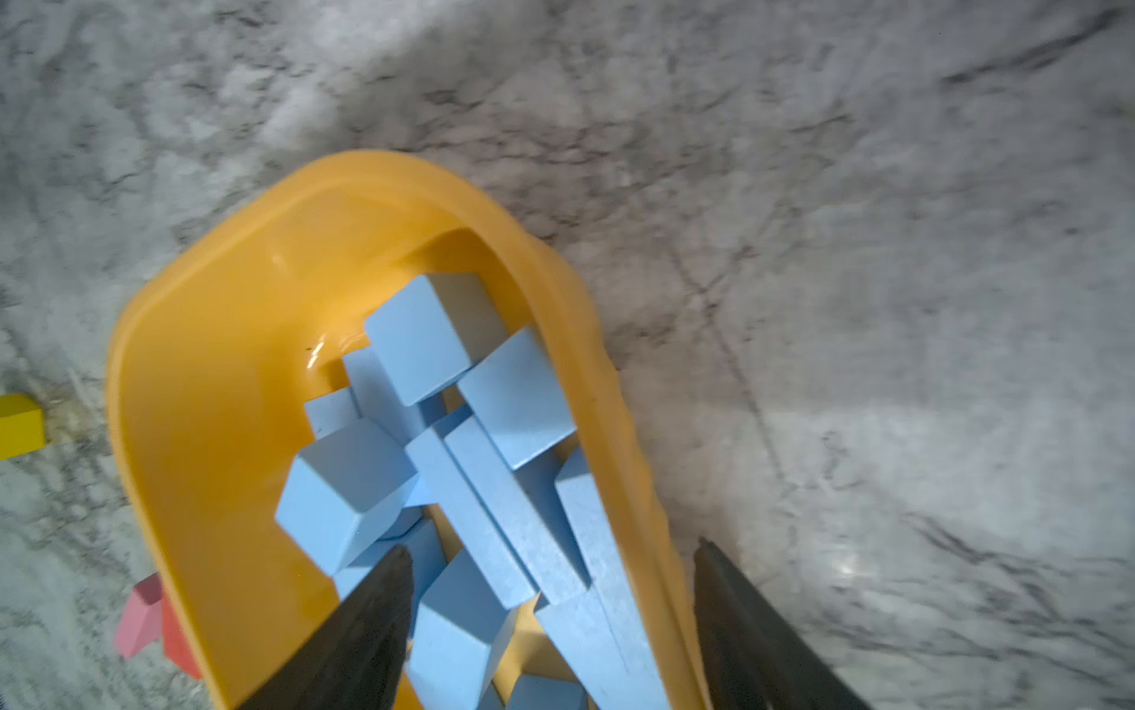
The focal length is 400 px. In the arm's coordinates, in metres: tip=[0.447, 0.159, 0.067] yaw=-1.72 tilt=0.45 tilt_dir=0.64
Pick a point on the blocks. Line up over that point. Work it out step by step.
Blocks: at (442, 442)
Spot straight below the gripper: (579, 521)
Offset right in the picture ≈ -0.044 m
Offset up in the picture ≈ 0.017 m
Picture right, in the arm's axes = (cos(yaw), sin(yaw)) = (cos(-1.72), sin(-1.72)) = (-0.149, -0.989)
Picture up, in the arm's axes = (-sin(yaw), cos(yaw)) = (0.989, -0.149)
Move = offset right · picture right + offset up · picture up = -0.044 · (-0.149, -0.989) + 0.017 · (0.989, -0.149) = (0.023, 0.041) m
New position = tip + move = (0.447, 0.159) + (0.023, 0.041) = (0.470, 0.200) m
Distance to move = √(0.023² + 0.041²) = 0.047 m
Lined up to begin with (within 0.02 m)? 0.047 ≥ 0.02, so no
